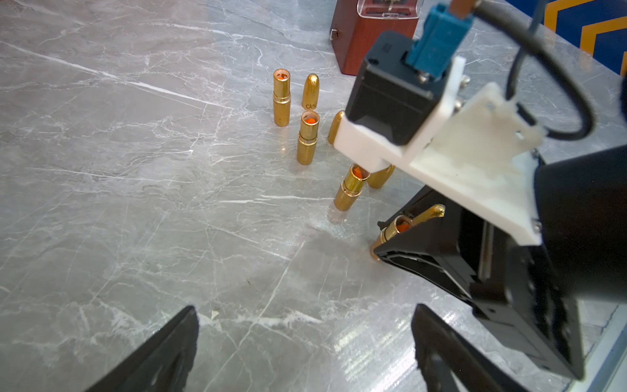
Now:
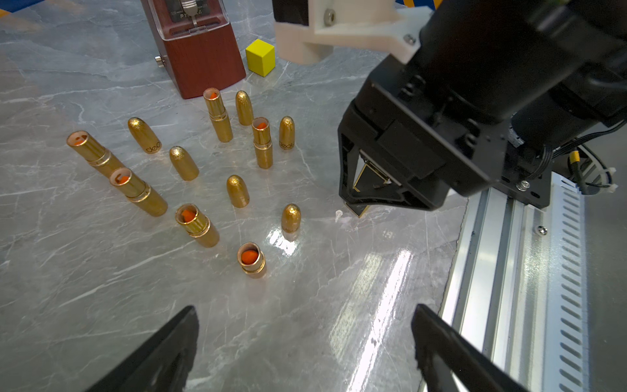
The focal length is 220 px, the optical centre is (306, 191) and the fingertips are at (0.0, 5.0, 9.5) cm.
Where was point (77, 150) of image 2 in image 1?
[275, 84]
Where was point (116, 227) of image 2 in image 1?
[270, 158]
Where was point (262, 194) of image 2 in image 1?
[395, 185]
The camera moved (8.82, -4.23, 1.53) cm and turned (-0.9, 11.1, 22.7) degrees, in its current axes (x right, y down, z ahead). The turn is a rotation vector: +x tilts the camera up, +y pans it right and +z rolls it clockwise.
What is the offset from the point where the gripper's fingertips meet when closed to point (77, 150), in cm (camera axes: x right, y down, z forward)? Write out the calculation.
Same point in image 1: (275, 84)
Lens distortion: small
Without the rotation = (275, 84) rotated by (0.9, -11.1, -22.7) degrees = (187, 103)
Parallax in x = 187 − 77 = 110 px
Pixels from centre = 187 − 306 = -119 px
Depth = (focal length × move right − pixels from centre × move ahead) ÷ parallax = (220 × 8.82 − (-119) × 1.53) ÷ 110 = (1940.4 − (-182.07)) ÷ 110 = 2122.47 ÷ 110 = 19.3 cm
Right of the camera ≈ -20.2 cm
Down from the camera ≈ -3.4 cm
Offset = (right, down, depth) − fingertips = (-20.2, -3.4, 19.3) − (0.0, 5.0, 9.5) = (-20.2, -8.4, 9.8) cm
Is that point where the fingertips would close? no
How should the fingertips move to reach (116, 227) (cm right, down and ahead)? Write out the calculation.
Same point in image 1: (270, 158)
Lens distortion: small
Without the rotation = (270, 158) rotated by (0.9, -11.1, -22.7) degrees = (214, 179)
Parallax in x = 214 − 116 = 98 px
Pixels from centre = 214 − 306 = -92 px
Depth = (focal length × move right − pixels from centre × move ahead) ÷ parallax = (220 × 8.82 − (-92) × 1.53) ÷ 98 = (1940.4 − (-140.76)) ÷ 98 = 2081.16 ÷ 98 = 21.2 cm
Right of the camera ≈ -18.4 cm
Down from the camera ≈ 3.2 cm
Offset = (right, down, depth) − fingertips = (-18.4, 3.2, 21.2) − (0.0, 5.0, 9.5) = (-18.4, -1.8, 11.7) cm
Is that point where the fingertips would close? no
